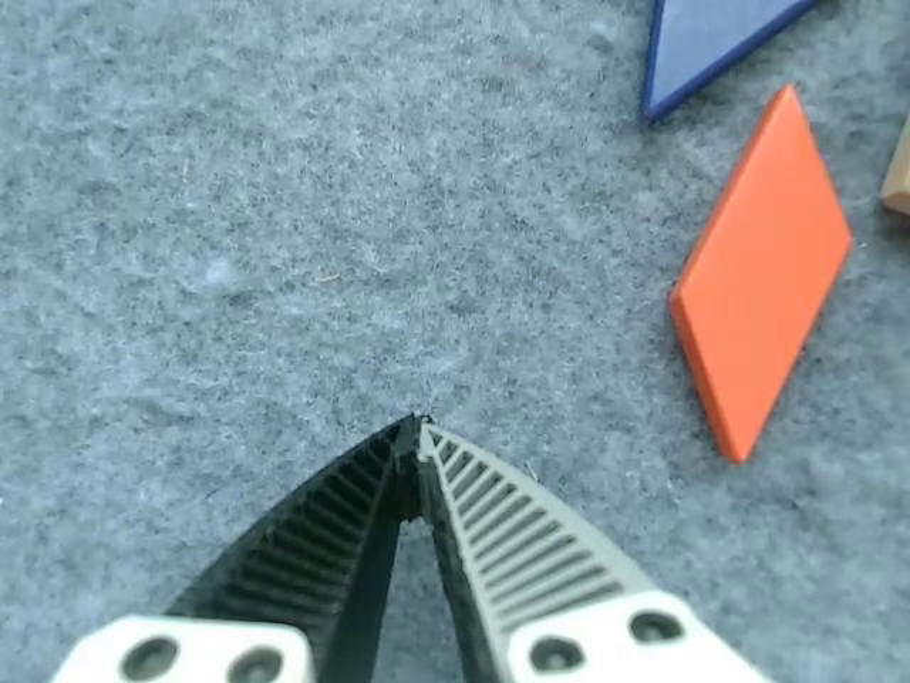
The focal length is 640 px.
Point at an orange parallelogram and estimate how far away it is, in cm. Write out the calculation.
Pixel: (761, 271)
Edge pixels: (698, 242), (822, 303)
Size in pixels = √((822 - 698)² + (303 - 242)²) = 138 px
Actual size ≈ 2.6 cm
Distance from the camera = focal length × actual size / size in pixels = 640 × 2.6 / 138 = 12.1 cm
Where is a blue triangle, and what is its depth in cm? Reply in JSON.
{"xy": [711, 37], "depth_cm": 12.8}
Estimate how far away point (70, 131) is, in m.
0.144
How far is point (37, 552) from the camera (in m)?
0.136
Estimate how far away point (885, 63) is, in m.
0.134
